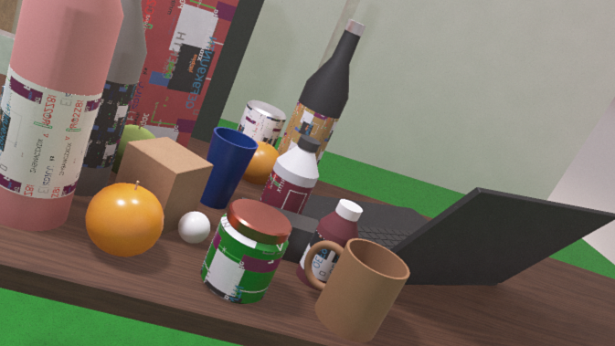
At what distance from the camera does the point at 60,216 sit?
561 millimetres

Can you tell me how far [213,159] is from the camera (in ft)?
2.408

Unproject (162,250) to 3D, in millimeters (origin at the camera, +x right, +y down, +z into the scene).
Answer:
(-167, 89, 608)

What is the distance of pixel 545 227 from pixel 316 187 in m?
0.406

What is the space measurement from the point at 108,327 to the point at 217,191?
125.9 centimetres

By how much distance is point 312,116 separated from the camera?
88.6 centimetres

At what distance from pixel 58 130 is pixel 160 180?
13.5 centimetres

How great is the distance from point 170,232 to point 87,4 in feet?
0.950

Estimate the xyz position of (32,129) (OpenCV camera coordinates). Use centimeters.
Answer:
(-26.0, -4.2, 49.6)

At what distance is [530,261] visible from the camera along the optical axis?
882 mm

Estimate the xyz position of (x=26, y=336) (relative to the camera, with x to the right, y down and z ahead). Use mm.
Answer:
(-861, 501, 1584)

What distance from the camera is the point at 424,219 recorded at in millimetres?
1074

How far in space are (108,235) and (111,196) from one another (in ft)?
0.131

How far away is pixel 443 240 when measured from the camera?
0.691 m

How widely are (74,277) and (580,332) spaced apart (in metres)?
0.804

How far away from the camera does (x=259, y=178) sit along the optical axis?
87.7 centimetres

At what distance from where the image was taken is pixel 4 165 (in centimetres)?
51.0

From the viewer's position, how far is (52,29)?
18.33 inches
